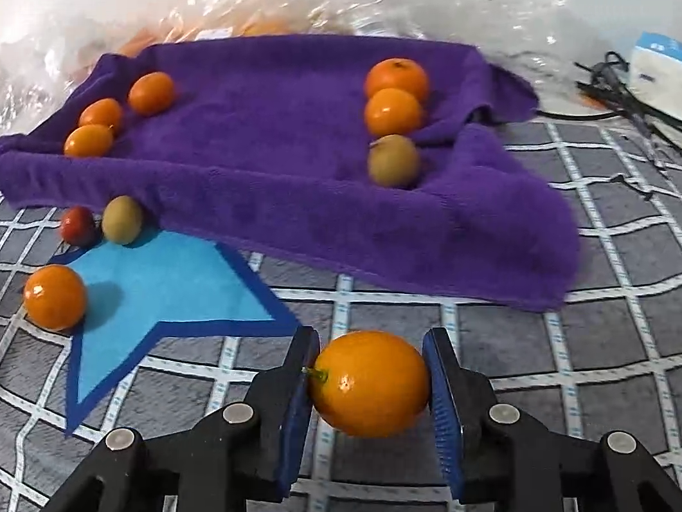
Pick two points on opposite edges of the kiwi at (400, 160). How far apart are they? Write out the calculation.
True size: about 2.6 cm
Opposite edges: (367, 163), (419, 159)
Apparent size = sqrt((419 - 367)^2 + (163 - 159)^2) = 52 px
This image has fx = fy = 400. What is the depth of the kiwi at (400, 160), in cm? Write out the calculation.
Depth = focal length * true size / apparent size = 400 * 2.6 / 52 = 20.0 cm
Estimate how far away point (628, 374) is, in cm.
12.3
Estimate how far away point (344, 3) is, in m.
0.347
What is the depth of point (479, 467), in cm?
6.4
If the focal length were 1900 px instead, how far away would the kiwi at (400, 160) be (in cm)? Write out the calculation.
Depth = focal length * true size / apparent size = 1900 * 2.6 / 52 = 95.0 cm
